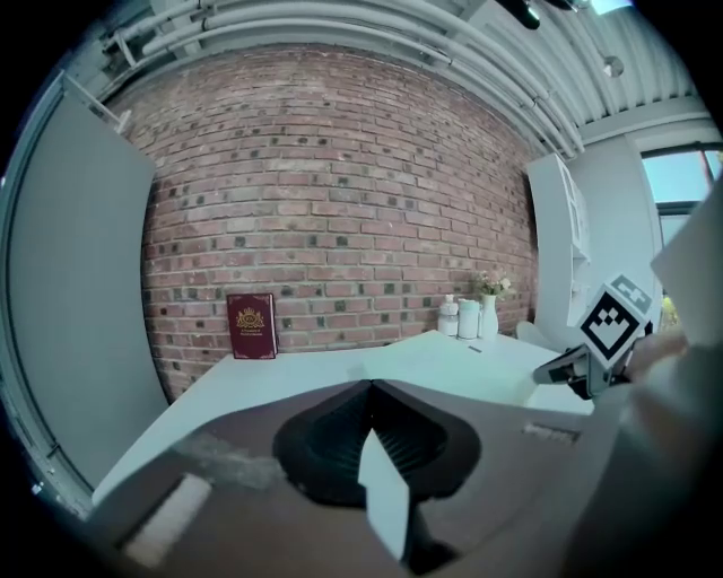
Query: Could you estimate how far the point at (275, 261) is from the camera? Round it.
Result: It's 0.54 meters away.
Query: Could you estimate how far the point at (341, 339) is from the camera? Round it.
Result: It's 0.62 meters away.
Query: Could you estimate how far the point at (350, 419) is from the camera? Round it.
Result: It's 0.08 meters away.
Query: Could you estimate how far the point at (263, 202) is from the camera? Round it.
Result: It's 0.50 meters away.
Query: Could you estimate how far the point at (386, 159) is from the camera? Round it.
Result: It's 0.60 meters away.
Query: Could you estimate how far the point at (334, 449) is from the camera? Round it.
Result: It's 0.06 meters away.
